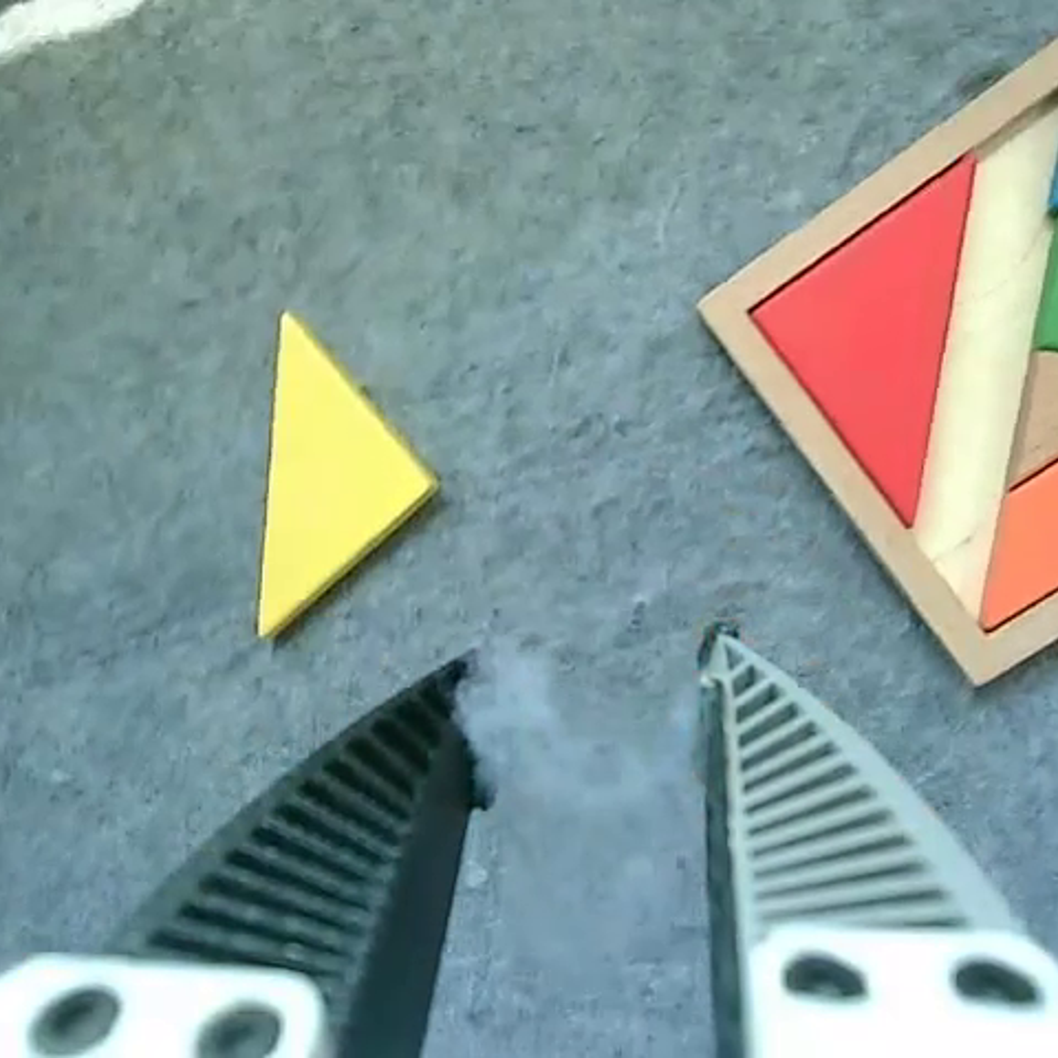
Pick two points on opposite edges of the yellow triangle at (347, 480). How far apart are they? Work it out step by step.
Physical size ≈ 4.9 cm
Opposite edges: (270, 475), (437, 487)
Size in pixels = √((437 − 270)² + (487 − 475)²) = 167 px
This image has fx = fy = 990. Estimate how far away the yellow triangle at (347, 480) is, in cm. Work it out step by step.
Distance = focal length × physical size / size in pixels = 990 × 4.9 / 167 = 29.0 cm
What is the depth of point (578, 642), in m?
0.269
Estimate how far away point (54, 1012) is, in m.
0.072
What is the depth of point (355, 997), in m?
0.080
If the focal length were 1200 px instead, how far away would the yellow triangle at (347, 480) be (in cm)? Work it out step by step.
Distance = focal length × physical size / size in pixels = 1200 × 4.9 / 167 = 35.2 cm
